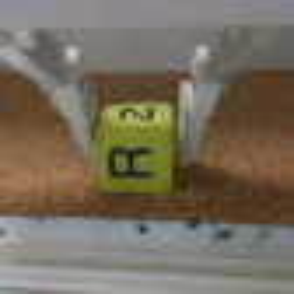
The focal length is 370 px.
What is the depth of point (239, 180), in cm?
18.0
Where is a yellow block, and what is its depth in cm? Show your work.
Position in the image: (138, 155)
Edges: (96, 147), (173, 147)
Apparent size = 173 - 96 = 77 px
Real size ≈ 3.5 cm
Distance = focal length × real size / apparent size = 370 × 3.5 / 77 = 16.8 cm
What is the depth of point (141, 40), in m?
0.43
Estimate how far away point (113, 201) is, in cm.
16.7
